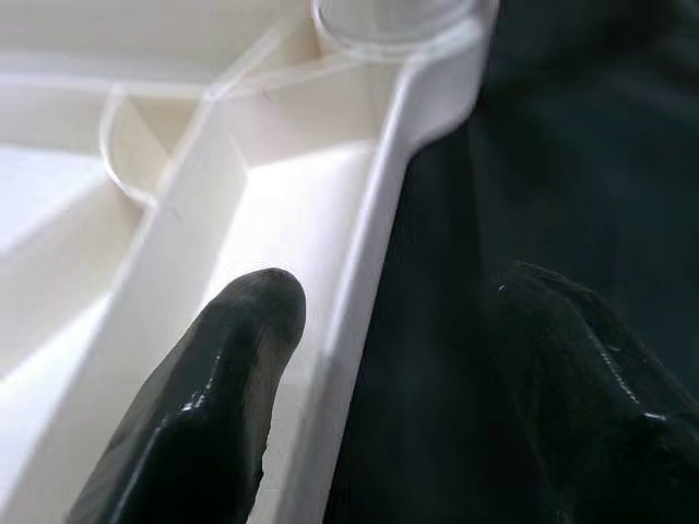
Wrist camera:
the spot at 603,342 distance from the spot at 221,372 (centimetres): 5.5
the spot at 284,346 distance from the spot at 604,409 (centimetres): 5.2
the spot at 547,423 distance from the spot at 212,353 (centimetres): 5.3
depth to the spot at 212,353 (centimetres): 6.3
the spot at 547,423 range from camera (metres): 0.070
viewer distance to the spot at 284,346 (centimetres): 8.2
